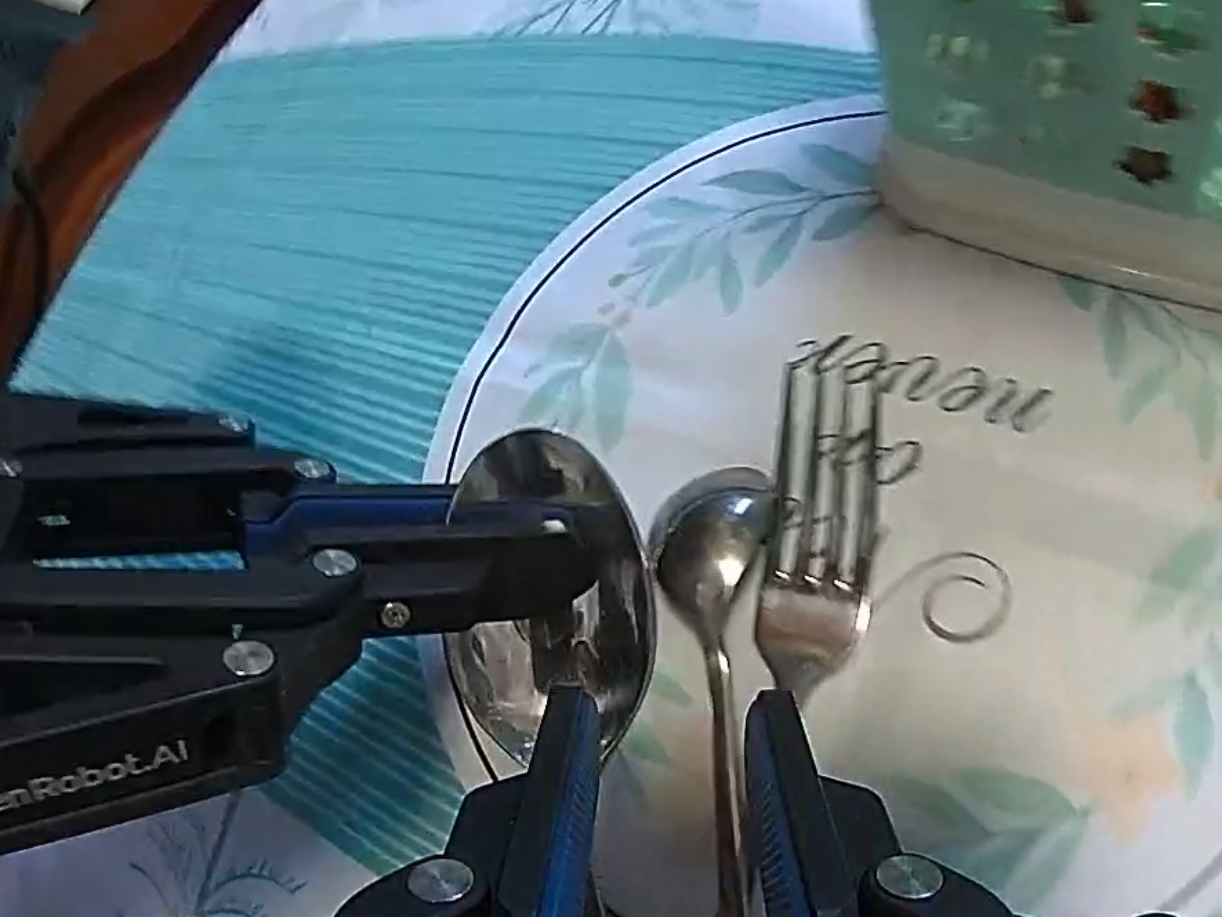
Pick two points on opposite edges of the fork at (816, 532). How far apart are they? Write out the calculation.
Actual size ~ 2.0 cm
Edge pixels: (778, 528), (879, 540)
Apparent size = sqrt((879 - 778)**2 + (540 - 528)**2) = 102 px
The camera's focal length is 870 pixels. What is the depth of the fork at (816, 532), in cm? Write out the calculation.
Distance from the camera = focal length * actual size / apparent size = 870 * 2.0 / 102 = 17.1 cm
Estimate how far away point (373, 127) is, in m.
0.271
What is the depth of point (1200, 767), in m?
0.126
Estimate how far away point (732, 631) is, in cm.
15.5
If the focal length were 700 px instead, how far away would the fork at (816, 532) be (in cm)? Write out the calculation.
Distance from the camera = focal length * actual size / apparent size = 700 * 2.0 / 102 = 13.7 cm
